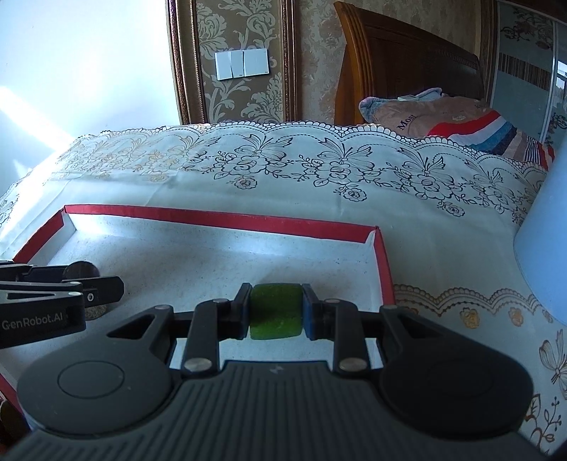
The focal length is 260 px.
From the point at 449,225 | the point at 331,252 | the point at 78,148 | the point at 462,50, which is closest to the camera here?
the point at 331,252

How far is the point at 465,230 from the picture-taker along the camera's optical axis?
0.221m

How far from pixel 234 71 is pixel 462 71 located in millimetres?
1702

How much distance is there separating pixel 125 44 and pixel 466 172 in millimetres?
860

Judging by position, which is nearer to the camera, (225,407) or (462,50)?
(225,407)

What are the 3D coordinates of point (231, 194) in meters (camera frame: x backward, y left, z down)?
(-0.280, 0.048, -0.033)

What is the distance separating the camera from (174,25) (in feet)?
1.714

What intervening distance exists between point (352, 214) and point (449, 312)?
13.0cm

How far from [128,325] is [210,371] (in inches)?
1.44

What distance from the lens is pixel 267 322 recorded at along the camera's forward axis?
123 mm

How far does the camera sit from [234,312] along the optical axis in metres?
0.099

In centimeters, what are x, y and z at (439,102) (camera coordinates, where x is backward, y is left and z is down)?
(-96.9, -77.0, -57.7)

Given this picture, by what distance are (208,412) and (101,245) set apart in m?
0.242

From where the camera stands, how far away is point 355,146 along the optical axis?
0.374 m

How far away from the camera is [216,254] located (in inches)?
8.19

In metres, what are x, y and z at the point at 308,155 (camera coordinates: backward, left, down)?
(-0.354, -0.045, -0.096)

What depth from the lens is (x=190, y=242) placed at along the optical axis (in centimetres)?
21.5

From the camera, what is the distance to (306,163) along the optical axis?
338mm

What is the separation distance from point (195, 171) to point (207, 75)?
0.513m

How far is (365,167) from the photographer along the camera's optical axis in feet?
1.064

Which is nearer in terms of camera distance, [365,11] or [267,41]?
[267,41]

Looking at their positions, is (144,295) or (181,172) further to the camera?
(181,172)

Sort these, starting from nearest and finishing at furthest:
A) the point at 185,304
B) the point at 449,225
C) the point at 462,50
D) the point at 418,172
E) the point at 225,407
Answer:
the point at 225,407 < the point at 185,304 < the point at 449,225 < the point at 418,172 < the point at 462,50
